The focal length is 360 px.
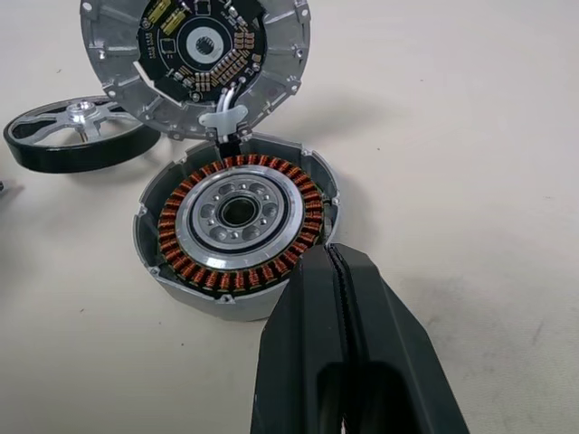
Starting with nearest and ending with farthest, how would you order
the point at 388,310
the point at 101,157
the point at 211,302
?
the point at 388,310 → the point at 211,302 → the point at 101,157

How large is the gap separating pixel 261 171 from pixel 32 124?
146 millimetres

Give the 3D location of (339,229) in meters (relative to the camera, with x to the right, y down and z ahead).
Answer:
(0.027, 0.006, 0.182)

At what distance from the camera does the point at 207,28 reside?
0.491 ft

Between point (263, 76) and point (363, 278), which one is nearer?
point (363, 278)

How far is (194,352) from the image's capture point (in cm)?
15.2

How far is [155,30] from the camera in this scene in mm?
145

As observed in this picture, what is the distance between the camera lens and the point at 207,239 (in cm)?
15.7

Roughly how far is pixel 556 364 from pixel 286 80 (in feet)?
0.535

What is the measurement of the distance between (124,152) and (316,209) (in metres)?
0.113

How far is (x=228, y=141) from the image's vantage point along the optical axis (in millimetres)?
184

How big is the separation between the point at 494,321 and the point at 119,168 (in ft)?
0.716

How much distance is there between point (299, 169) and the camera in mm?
178

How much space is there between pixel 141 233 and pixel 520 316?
16.4 centimetres

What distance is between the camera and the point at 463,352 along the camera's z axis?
5.53 inches

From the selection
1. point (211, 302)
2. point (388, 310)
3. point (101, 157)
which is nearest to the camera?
point (388, 310)

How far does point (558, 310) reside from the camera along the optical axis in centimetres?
14.6

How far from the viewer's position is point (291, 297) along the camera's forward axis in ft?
0.237

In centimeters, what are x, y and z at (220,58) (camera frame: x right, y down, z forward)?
(-3.0, -7.1, 15.9)

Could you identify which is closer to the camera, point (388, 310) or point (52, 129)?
point (388, 310)

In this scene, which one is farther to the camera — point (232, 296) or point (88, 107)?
point (88, 107)

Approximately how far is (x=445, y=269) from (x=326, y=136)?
10.5 centimetres

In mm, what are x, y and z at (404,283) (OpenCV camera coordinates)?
(53, 30, 161)
